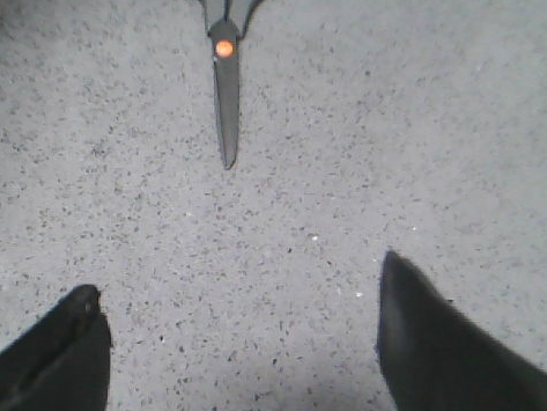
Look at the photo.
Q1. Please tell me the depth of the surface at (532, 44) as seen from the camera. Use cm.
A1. 38.1 centimetres

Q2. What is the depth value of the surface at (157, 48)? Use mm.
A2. 333 millimetres

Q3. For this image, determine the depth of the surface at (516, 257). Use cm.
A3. 30.5 centimetres

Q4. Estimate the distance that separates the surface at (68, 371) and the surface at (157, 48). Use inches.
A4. 10.7 inches

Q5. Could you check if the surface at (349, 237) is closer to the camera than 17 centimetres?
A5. nope

